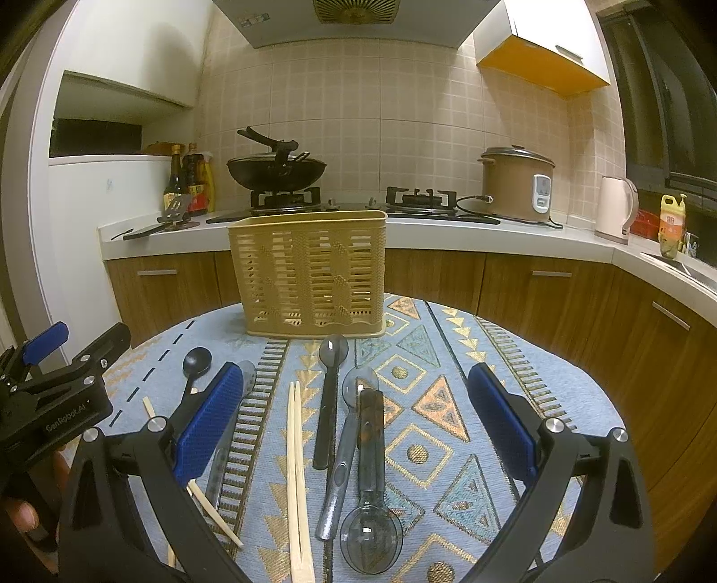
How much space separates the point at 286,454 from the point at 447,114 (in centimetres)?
119.3

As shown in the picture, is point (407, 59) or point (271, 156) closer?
point (271, 156)

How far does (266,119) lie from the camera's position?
91.2 cm

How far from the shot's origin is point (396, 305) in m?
0.411

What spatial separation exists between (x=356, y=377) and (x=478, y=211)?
88.7cm

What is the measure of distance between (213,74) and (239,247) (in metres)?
1.155

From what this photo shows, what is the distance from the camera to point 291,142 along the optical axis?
18.28 inches

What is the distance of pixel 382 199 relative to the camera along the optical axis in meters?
1.044

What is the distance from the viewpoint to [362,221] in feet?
0.907

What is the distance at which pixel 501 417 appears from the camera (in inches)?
2.97

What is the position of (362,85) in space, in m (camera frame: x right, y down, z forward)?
(0.022, -0.814, 0.869)

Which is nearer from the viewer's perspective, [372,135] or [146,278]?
[146,278]

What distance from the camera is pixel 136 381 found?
0.776ft

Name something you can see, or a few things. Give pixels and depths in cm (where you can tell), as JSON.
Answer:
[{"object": "black-handled spoon", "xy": [330, 395], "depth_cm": 24.3}, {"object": "kettle", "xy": [616, 209]}, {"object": "patterned tablecloth", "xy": [448, 404], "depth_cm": 22.6}, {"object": "dark clear spoon", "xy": [372, 485]}, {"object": "rice cooker", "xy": [518, 184], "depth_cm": 69.8}, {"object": "grey clear spoon", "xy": [347, 440]}]

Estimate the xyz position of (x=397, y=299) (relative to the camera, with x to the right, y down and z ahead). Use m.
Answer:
(0.065, 0.011, 0.433)

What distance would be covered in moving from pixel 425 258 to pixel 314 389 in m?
0.379

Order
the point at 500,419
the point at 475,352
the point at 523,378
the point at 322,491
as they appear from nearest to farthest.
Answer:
the point at 500,419
the point at 322,491
the point at 523,378
the point at 475,352

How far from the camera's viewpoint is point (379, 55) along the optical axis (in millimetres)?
812
